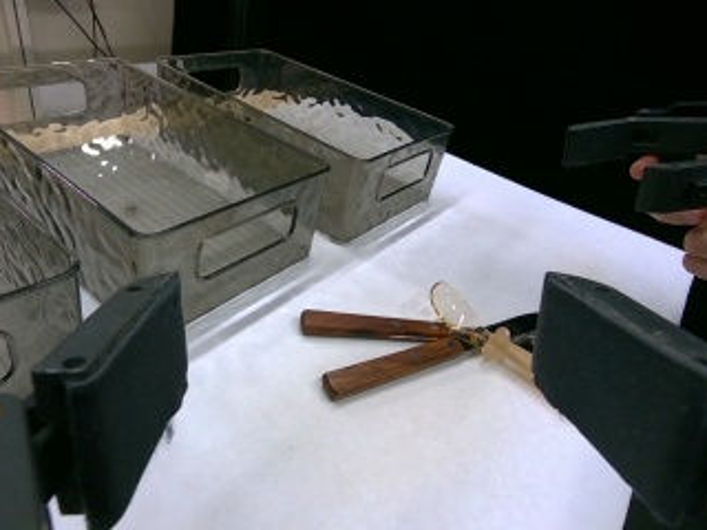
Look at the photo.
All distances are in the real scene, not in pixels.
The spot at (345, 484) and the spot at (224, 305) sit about 0.14 m from each other.
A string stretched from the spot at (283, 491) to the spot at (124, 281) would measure 0.14 m.
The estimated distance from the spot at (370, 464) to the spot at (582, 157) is 0.23 m.
